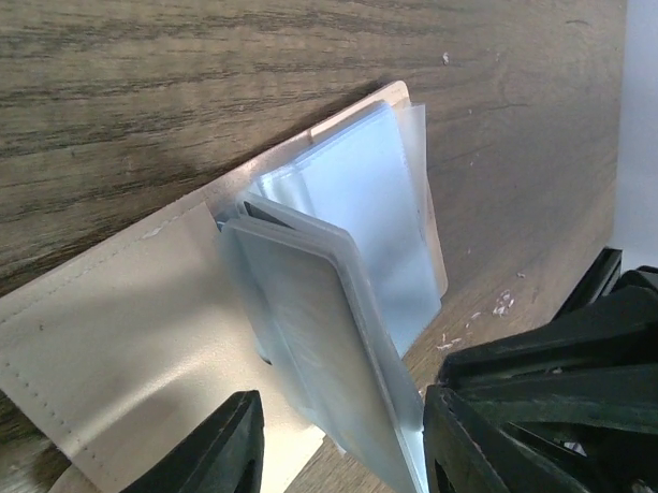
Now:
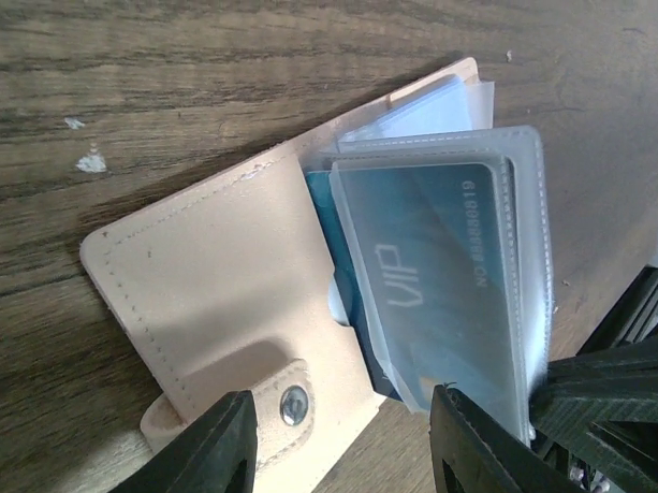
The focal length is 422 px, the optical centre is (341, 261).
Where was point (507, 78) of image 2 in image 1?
[445, 81]
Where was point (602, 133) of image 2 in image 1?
[550, 126]
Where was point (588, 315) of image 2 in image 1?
[546, 303]
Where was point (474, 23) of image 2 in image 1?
[405, 28]
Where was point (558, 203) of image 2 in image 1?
[508, 199]
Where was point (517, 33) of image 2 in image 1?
[453, 35]
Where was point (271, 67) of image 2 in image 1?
[176, 94]
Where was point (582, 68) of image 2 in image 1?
[525, 63]
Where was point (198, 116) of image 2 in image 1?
[95, 153]
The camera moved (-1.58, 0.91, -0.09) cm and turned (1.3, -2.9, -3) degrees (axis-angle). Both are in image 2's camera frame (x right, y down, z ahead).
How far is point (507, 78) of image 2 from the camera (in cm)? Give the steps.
Same point in image 1: (445, 81)
Lens distortion: small
Without the rotation = (445, 81) rotated by (-1.3, 2.9, 3) degrees = (476, 96)
Disparity in x = 476 - 507 = -31 px
Pixels from centre = 476 - 341 = 135 px
Depth = (focal length · move right - pixels from centre · move ahead) / disparity = (422 · (-1.58) - 135 · (-0.09)) / (-31) = (-666.76 - (-12.15)) / (-31) = -654.61 / (-31) = 21.1 cm
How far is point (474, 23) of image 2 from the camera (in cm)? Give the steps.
Same point in image 1: (405, 28)
Lens distortion: small
Without the rotation = (405, 28) rotated by (-1.3, 2.9, 3) degrees = (438, 42)
Disparity in x = 438 - 474 = -36 px
Pixels from centre = 438 - 341 = 97 px
Depth = (focal length · move right - pixels from centre · move ahead) / disparity = (422 · (-1.58) - 97 · (-0.09)) / (-36) = (-666.76 - (-8.73)) / (-36) = -658.03 / (-36) = 18.3 cm
